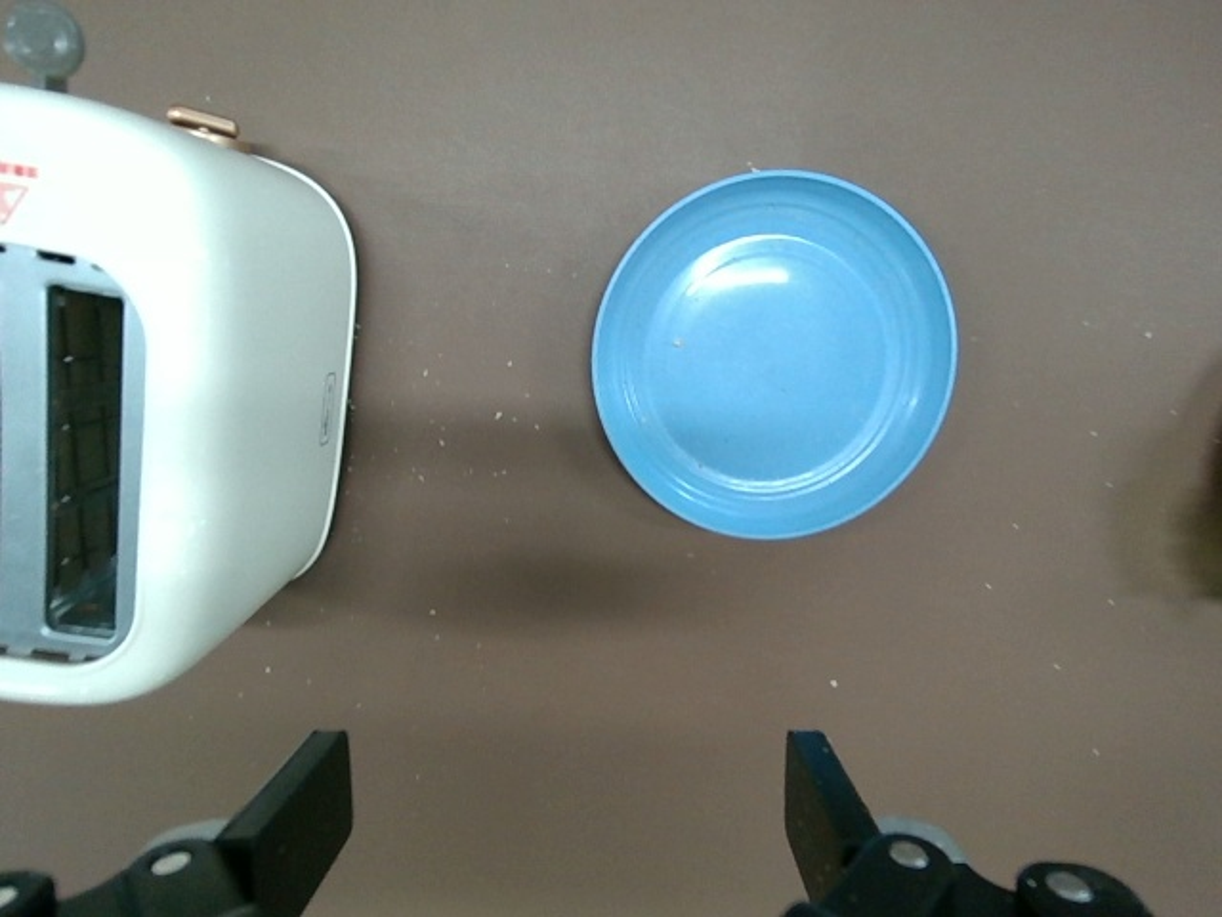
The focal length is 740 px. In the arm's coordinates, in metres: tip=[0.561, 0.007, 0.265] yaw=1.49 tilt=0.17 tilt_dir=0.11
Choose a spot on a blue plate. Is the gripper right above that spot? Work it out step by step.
Blue plate: at (774, 333)
Going straight down, the gripper lands at: (583, 456)
Error right in the picture: about 0.109 m
Error up in the picture: about 0.069 m
Picture right, in the arm's axes = (cos(yaw), sin(yaw)) = (cos(1.49), sin(1.49)) = (0.081, 0.997)
Picture up, in the arm's axes = (-sin(yaw), cos(yaw)) = (-0.997, 0.081)
Move = error right * picture right + error up * picture up = 0.109 * (0.081, 0.997) + 0.069 * (-0.997, 0.081) = (-0.060, 0.114) m
Goal = tip + move = (0.561, 0.007) + (-0.060, 0.114) = (0.501, 0.121) m
Length of the move = sqrt((-0.060)^2 + 0.114^2) = 0.129 m
Lined up (within 0.02 m)? 0.129 >= 0.02, so no
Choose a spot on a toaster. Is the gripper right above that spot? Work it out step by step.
Toaster: at (180, 268)
Going straight down, the gripper lands at: (583, 456)
Error right in the picture: about -0.131 m
Error up in the picture: about 0.108 m
Picture right, in the arm's axes = (cos(yaw), sin(yaw)) = (cos(1.49), sin(1.49)) = (0.081, 0.997)
Picture up, in the arm's axes = (-sin(yaw), cos(yaw)) = (-0.997, 0.081)
Move = error right * picture right + error up * picture up = -0.131 * (0.081, 0.997) + 0.108 * (-0.997, 0.081) = (-0.118, -0.122) m
Goal = tip + move = (0.561, 0.007) + (-0.118, -0.122) = (0.443, -0.115) m
Length of the move = sqrt((-0.118)^2 + (-0.122)^2) = 0.170 m
Lined up (within 0.02 m)? 0.170 >= 0.02, so no
